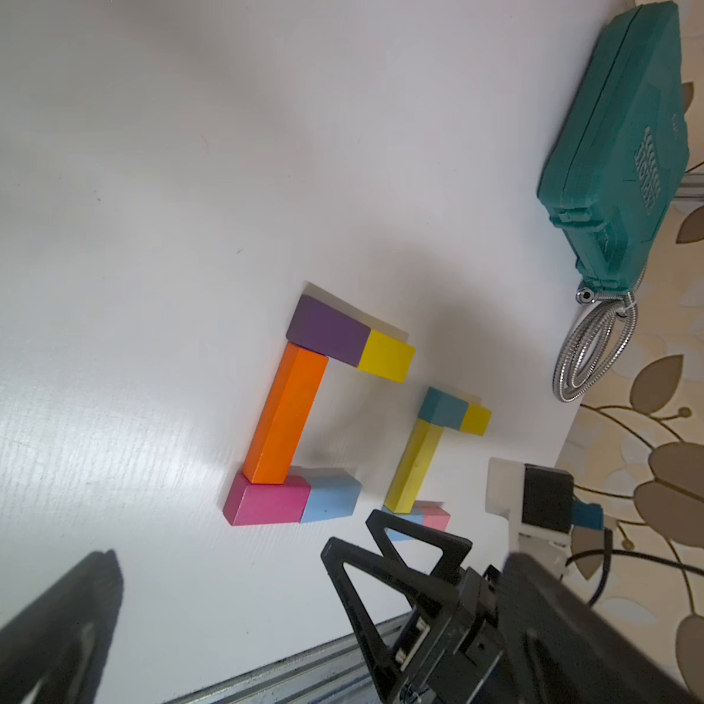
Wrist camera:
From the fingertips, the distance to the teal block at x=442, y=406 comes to 12 in.
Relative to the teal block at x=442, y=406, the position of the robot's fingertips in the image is lower.
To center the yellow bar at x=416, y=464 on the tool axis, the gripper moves 4 in right and 7 in down.
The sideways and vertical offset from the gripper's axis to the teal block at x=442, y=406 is 5 in right and 5 in down.
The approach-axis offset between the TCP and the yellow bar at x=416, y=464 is 9 in.
